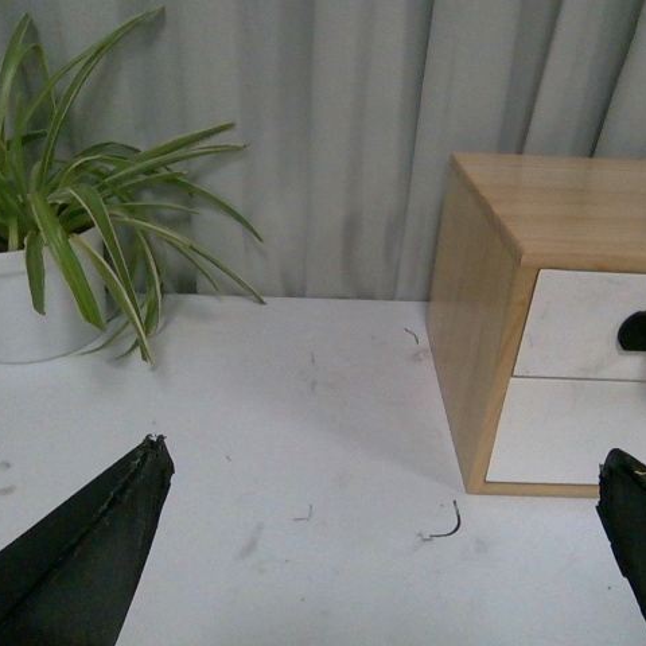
tcp to the drawer at (571, 323) along the approach axis, how far
(Unit: centimeters) Roughly is fine. 22 centimetres
How far do I shift left or right to line up with the drawer at (571, 323), in centimeters? Roughly is fine. right 15 centimetres
